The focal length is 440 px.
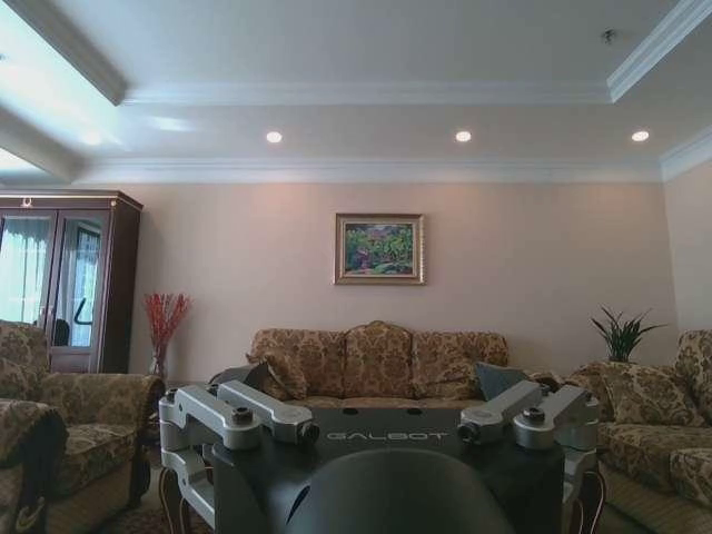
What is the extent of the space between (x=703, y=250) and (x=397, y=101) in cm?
275.8

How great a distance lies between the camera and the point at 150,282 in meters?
3.896

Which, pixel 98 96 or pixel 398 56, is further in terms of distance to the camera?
pixel 98 96

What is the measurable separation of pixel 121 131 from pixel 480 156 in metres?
3.058

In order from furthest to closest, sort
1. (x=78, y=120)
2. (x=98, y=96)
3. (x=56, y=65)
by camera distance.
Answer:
1. (x=78, y=120)
2. (x=98, y=96)
3. (x=56, y=65)

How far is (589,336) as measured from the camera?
12.184 ft

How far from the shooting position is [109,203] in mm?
3563

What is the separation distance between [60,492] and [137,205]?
9.049ft

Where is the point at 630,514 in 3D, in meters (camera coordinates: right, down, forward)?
(1.354, 1.182, 2.089)

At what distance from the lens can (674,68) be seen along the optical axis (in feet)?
8.625

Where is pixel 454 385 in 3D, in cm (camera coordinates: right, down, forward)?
(76.2, 84.3, 318.5)

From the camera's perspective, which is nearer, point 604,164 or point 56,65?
point 56,65

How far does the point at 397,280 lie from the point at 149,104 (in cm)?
237.2

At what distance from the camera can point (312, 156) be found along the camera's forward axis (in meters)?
3.982

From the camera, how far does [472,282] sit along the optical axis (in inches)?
150.82

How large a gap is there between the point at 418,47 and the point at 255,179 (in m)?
1.985

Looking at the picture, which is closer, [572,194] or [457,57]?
[457,57]

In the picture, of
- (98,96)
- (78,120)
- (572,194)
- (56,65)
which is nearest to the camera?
(56,65)

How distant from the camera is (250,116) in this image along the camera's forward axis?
128.77 inches

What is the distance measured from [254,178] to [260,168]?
0.111 metres

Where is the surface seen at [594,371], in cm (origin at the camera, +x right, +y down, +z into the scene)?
(144.0, 59.4, 255.0)

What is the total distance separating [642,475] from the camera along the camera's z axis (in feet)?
6.326

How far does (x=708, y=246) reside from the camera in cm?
343.5
